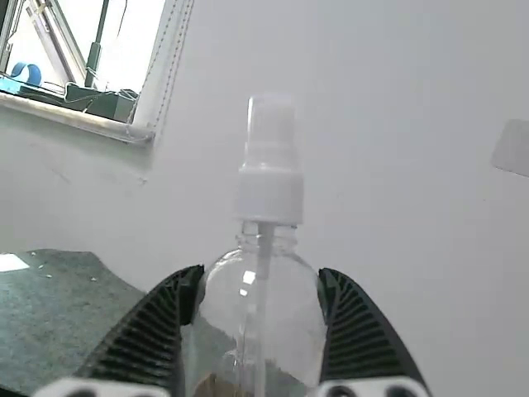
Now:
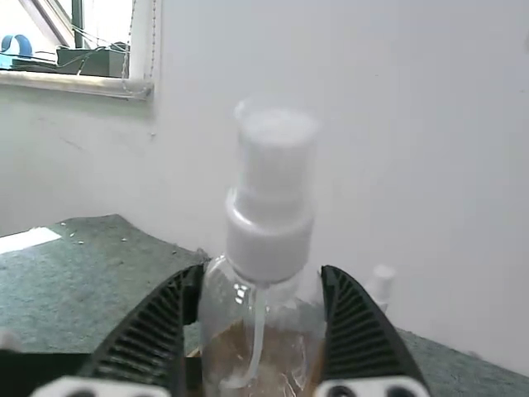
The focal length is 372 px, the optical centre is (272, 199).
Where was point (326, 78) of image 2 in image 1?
[318, 157]
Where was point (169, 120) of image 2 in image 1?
[164, 169]
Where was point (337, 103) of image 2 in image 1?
[325, 181]
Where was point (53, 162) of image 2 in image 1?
[36, 190]
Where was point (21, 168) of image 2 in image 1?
[1, 190]
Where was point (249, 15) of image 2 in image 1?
[256, 90]
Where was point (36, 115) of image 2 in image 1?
[31, 142]
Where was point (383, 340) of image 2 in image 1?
on the gripper
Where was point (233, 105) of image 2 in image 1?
[228, 166]
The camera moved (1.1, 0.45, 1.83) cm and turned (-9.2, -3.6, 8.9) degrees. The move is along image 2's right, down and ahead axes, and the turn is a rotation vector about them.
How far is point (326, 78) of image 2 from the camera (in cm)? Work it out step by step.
Match in image 1: (318, 157)
Lens distortion: small
Corrected for the turn = (318, 157) rotated by (9.2, 3.6, -8.9) degrees = (332, 85)
Parallax in y = 85 - 78 = 7 px, too small to triangulate
Estimated depth ~ 49.0 cm
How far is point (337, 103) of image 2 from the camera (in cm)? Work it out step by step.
Match in image 1: (325, 181)
Lens distortion: small
Corrected for the turn = (325, 181) rotated by (9.2, 3.6, -8.9) degrees = (342, 110)
Parallax in y = 110 - 103 = 7 px, too small to triangulate
Estimated depth ~ 48.9 cm
